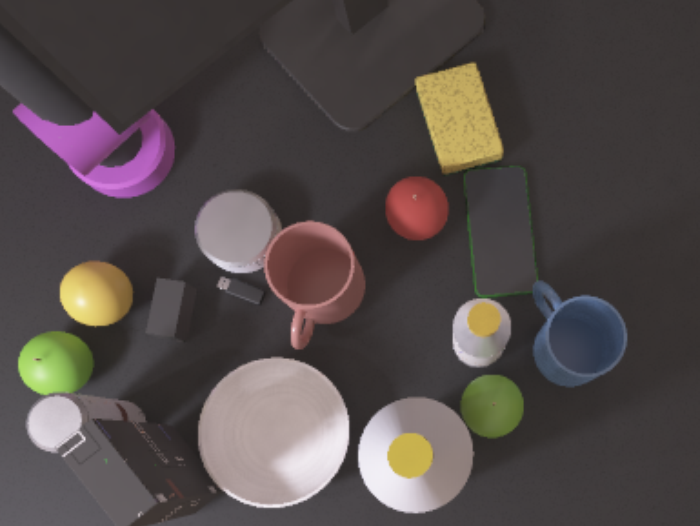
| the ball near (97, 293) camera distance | 807 millimetres. |
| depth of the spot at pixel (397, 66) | 884 millimetres. |
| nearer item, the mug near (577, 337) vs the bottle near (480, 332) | The bottle. |
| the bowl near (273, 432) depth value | 808 millimetres. |
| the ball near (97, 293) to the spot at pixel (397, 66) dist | 402 millimetres. |
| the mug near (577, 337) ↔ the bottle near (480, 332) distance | 185 millimetres. |
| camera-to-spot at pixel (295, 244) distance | 811 millimetres. |
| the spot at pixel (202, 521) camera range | 800 millimetres. |
